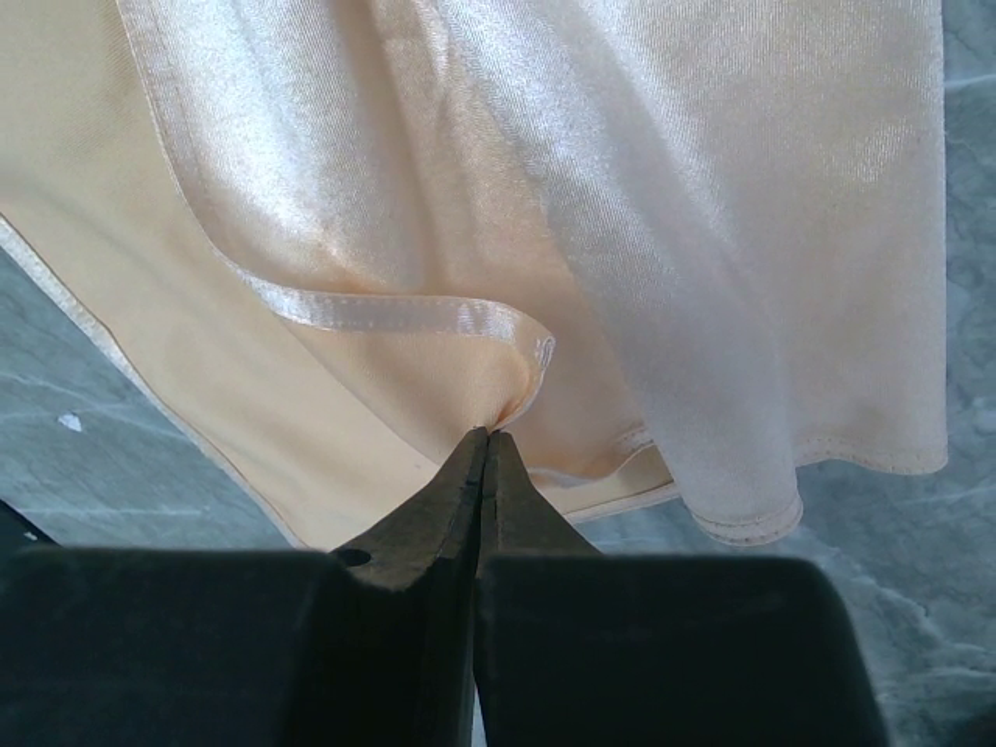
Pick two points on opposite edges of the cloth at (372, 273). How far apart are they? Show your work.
Physical size ≈ 25.7 cm
Edges: (31, 273), (942, 273)
Size in pixels = 942 − 31 = 911 px
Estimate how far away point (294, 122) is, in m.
0.137
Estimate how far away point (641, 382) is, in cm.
15.6
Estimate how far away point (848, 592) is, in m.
0.217
